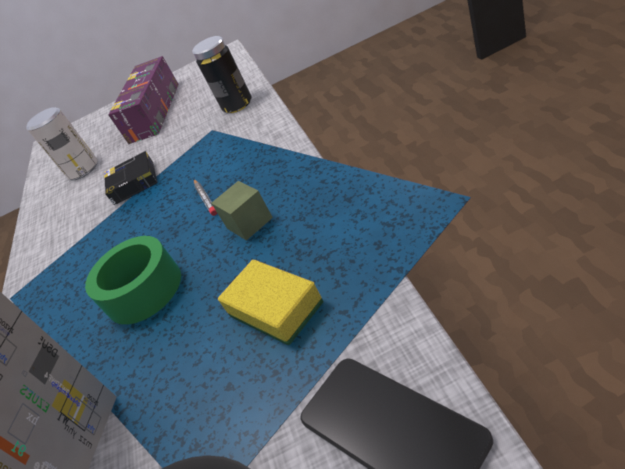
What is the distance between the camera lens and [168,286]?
0.68 meters

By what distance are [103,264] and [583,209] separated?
1.53m

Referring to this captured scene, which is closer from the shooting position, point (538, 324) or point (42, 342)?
point (42, 342)

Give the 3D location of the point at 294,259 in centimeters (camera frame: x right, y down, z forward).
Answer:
(-2.2, 2.9, 66.0)

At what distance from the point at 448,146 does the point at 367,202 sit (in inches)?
63.86

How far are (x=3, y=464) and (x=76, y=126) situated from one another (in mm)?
925

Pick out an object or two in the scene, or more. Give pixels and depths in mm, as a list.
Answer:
- jar (222,74): 945 mm
- sponge (271,301): 574 mm
- cube (242,209): 697 mm

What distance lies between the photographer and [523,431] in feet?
4.33

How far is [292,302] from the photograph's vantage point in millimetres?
563

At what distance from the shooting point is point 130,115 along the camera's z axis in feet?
3.35

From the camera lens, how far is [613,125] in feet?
6.43

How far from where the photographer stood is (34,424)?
1.622 ft

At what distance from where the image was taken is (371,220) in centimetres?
66.1

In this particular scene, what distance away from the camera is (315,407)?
49.6 centimetres

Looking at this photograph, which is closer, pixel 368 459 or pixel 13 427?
pixel 368 459

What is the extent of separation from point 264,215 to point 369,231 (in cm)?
15.2

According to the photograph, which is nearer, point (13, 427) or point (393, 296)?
point (13, 427)

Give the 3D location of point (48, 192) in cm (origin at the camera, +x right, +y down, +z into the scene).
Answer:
(-49.7, -7.8, 103.6)
